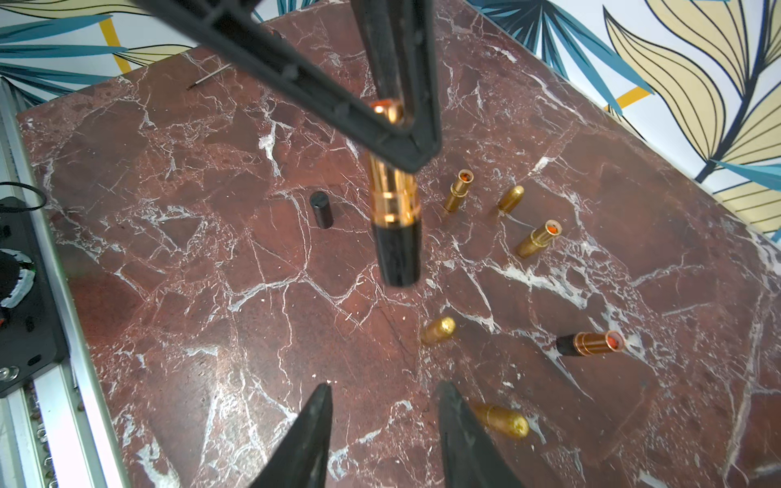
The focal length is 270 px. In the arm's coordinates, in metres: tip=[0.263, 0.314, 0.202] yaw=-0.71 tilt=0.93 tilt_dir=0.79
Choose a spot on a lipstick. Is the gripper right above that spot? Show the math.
Lipstick: pixel (395, 198)
Spot straight below the gripper: (366, 390)
Gap right in the image: about 0.001 m
Gap up in the image: about 0.059 m
Image right, in the arm's axes = (cos(yaw), sin(yaw)) = (cos(-0.71), sin(-0.71)) = (0.758, -0.652)
Image up, in the arm's axes = (-sin(yaw), cos(yaw)) = (0.652, 0.758)
Move = gap right * image right + gap up * image up = 0.001 * (0.758, -0.652) + 0.059 * (0.652, 0.758) = (0.039, 0.044) m
New position = tip + move = (0.263, 0.314) + (0.039, 0.044) = (0.302, 0.358) m
Length of the move = sqrt(0.039^2 + 0.044^2) = 0.059 m
Lined up (within 0.02 m)? 0.059 >= 0.02, so no
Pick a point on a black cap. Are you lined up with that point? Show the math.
Black cap: pixel (321, 210)
Spot straight below the gripper: (366, 390)
Gap right in the image: about -0.055 m
Gap up in the image: about 0.161 m
Image right, in the arm's axes = (cos(yaw), sin(yaw)) = (cos(-0.71), sin(-0.71)) = (0.758, -0.652)
Image up, in the arm's axes = (-sin(yaw), cos(yaw)) = (0.652, 0.758)
Move = gap right * image right + gap up * image up = -0.055 * (0.758, -0.652) + 0.161 * (0.652, 0.758) = (0.063, 0.158) m
New position = tip + move = (0.263, 0.314) + (0.063, 0.158) = (0.326, 0.472) m
Length of the move = sqrt(0.063^2 + 0.158^2) = 0.170 m
Lined up (within 0.02 m)? 0.170 >= 0.02, so no
